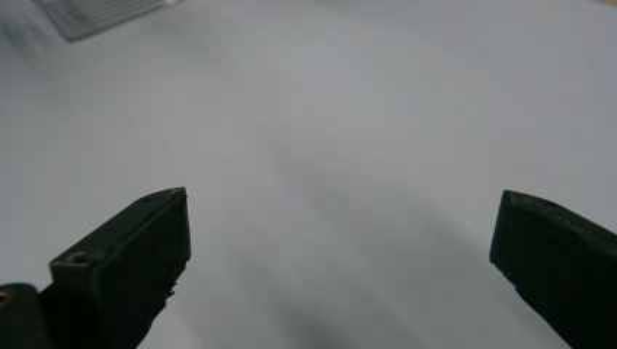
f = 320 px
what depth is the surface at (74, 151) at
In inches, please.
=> approx. 7.8 inches
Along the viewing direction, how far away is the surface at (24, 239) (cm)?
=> approx. 16.1 centimetres
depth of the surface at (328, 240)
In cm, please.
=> approx. 15.4 centimetres
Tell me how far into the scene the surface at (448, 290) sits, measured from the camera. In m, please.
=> approx. 0.137 metres
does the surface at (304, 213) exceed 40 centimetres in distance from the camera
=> no
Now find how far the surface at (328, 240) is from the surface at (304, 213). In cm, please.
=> approx. 1.9 centimetres
